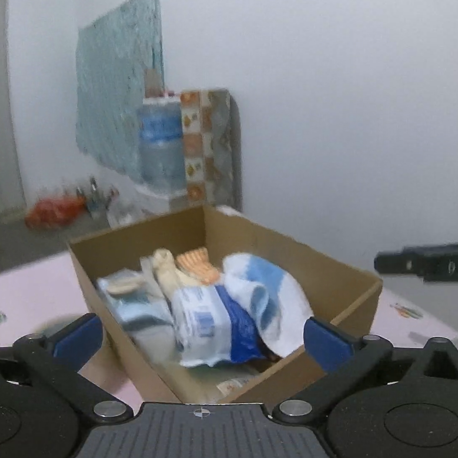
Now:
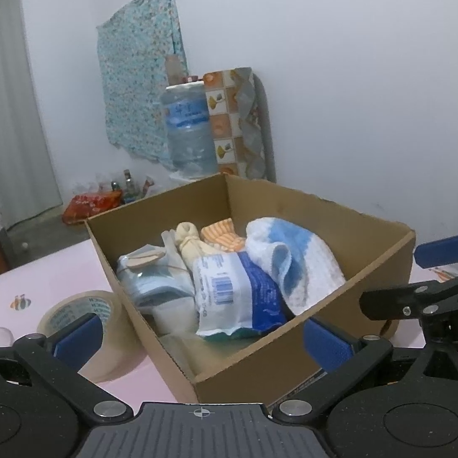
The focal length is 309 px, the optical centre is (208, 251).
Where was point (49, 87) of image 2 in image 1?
[24, 86]
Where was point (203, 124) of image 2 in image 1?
[175, 141]
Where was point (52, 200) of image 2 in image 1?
[16, 201]
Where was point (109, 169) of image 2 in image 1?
[75, 175]
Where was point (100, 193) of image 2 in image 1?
[65, 199]
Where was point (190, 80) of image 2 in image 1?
[166, 95]
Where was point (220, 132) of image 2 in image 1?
[192, 151]
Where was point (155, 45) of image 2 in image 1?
[135, 55]
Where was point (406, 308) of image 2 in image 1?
hidden
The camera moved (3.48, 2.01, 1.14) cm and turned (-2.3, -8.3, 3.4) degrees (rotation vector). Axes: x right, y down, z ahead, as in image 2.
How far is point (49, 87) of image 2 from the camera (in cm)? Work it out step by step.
Same point in image 1: (24, 86)
Lens distortion: too large to triangulate
Depth ≈ 211.4 cm
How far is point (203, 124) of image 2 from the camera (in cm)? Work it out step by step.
Same point in image 1: (175, 141)
Lens distortion: too large to triangulate
Depth ≈ 131.6 cm
